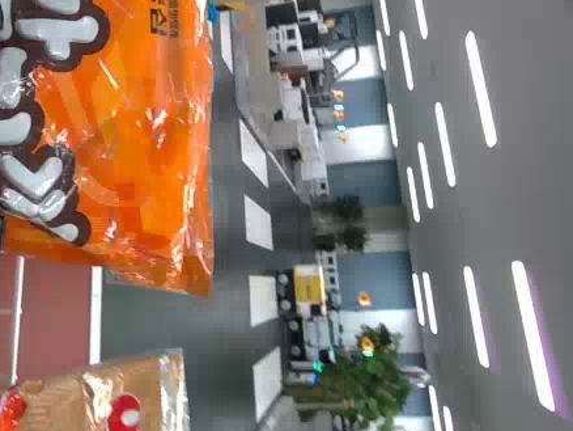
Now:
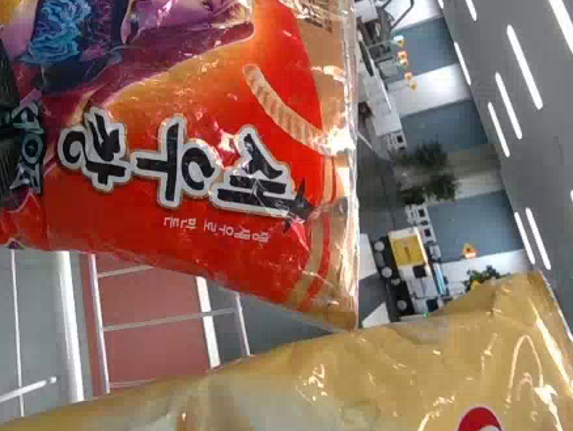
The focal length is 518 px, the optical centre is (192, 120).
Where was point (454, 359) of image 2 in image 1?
out of view
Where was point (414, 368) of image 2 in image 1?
out of view
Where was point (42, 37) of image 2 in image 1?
moved
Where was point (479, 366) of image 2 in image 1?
out of view
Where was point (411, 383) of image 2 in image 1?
out of view
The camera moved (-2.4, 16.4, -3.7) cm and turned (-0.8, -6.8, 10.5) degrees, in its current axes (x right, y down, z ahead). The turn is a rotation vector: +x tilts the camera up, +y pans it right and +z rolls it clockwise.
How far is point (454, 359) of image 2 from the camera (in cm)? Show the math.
Match in image 1: out of view, so can't triangulate
Estimated depth ~ 15.5 cm
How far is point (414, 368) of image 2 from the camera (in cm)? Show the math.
Match in image 1: out of view, so can't triangulate
Estimated depth ~ 15.5 cm
